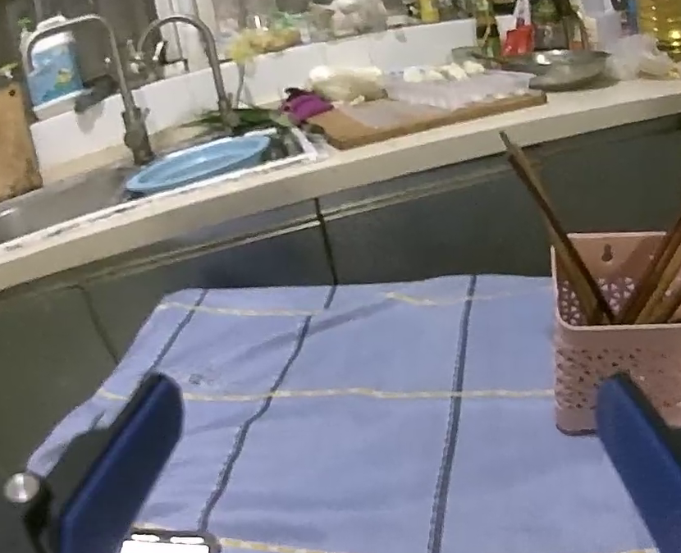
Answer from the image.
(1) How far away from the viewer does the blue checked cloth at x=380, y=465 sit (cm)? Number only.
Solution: 35.0
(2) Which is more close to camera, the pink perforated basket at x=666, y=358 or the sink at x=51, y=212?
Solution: pink perforated basket
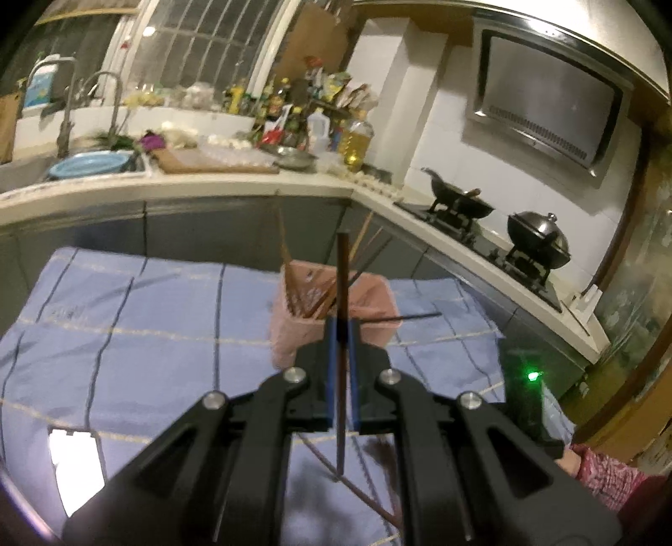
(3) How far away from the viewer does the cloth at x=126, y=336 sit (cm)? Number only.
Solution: 24.7
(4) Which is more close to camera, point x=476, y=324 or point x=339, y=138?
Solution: point x=476, y=324
